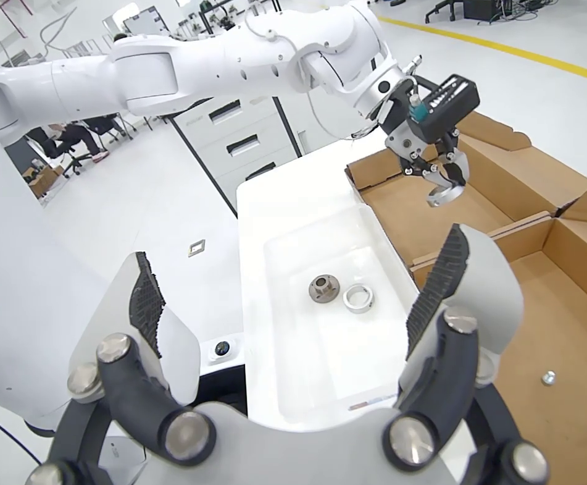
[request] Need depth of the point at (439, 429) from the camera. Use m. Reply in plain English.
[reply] The point at (439, 429) lies at roughly 0.058 m from the camera.
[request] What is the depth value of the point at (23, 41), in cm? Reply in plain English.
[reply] The point at (23, 41) appears at a camera distance of 506.3 cm.
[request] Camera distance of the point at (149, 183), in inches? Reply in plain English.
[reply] The z-distance from the camera to the point at (149, 183) is 122.3 in.
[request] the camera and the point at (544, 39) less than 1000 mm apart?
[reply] No.
